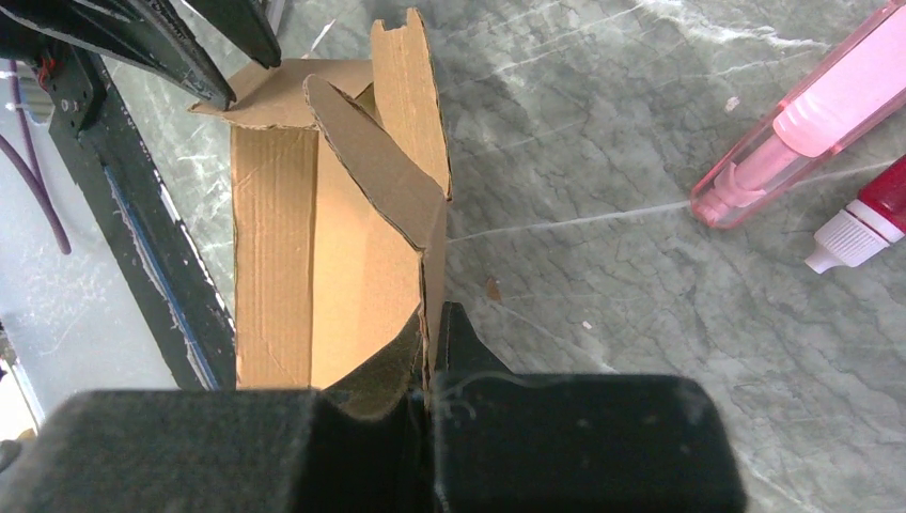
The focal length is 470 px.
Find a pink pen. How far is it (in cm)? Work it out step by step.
Position in the image: (850, 93)
Edges: (789, 94), (840, 150)
Size in the image = sqrt((840 - 789)^2 + (150 - 94)^2) = 76 px
Physical size: about 2.4 cm
Distance from the camera = focal length * physical size / size in the image = 470 * 2.4 / 76 = 14.8 cm
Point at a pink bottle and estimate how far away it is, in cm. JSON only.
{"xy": [867, 227], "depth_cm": 14.6}
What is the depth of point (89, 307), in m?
0.49
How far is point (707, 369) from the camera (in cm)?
19.3
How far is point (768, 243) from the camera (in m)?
0.17
